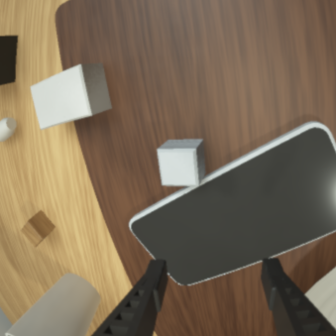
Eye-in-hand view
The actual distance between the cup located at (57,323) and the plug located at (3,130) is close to 18 centimetres.
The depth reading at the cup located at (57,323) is 19 centimetres.
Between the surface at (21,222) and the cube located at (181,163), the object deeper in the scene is the surface at (21,222).
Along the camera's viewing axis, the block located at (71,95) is 14 centimetres out.
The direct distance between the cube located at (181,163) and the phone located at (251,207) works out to 5 centimetres.
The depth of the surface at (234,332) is 22 centimetres.
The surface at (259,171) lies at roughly 14 centimetres from the camera.
